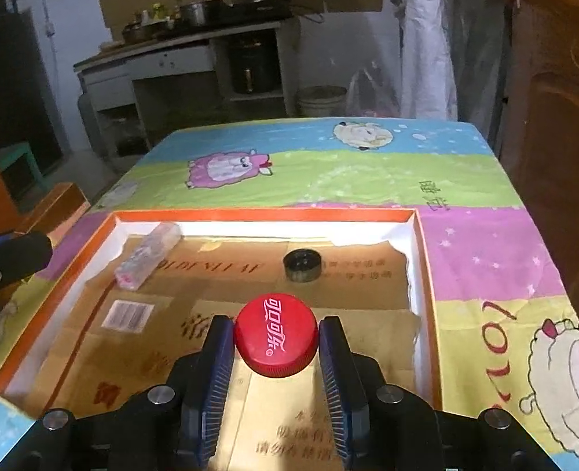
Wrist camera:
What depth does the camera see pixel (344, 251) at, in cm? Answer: ~30.3 cm
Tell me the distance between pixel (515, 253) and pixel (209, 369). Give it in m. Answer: ~0.297 m
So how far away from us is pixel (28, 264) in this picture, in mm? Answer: ~134 mm
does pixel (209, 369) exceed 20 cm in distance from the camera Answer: no
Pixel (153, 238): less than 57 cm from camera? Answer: yes
